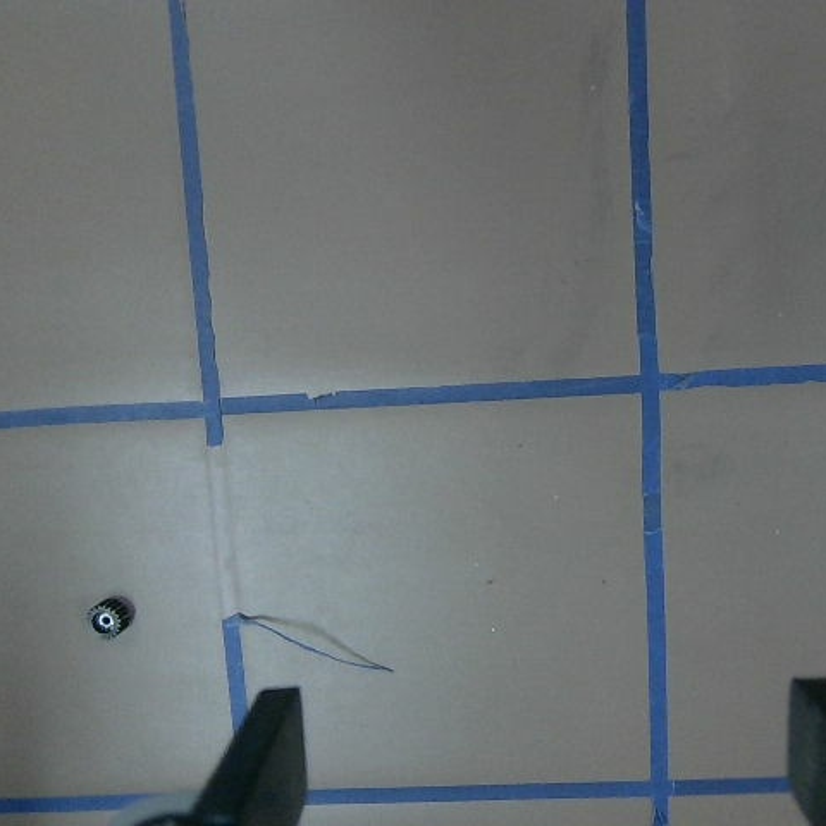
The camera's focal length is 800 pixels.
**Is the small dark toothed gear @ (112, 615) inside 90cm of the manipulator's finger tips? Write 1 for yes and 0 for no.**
1

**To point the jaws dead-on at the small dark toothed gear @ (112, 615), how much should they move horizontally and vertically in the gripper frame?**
left by 22.7cm, down by 9.3cm

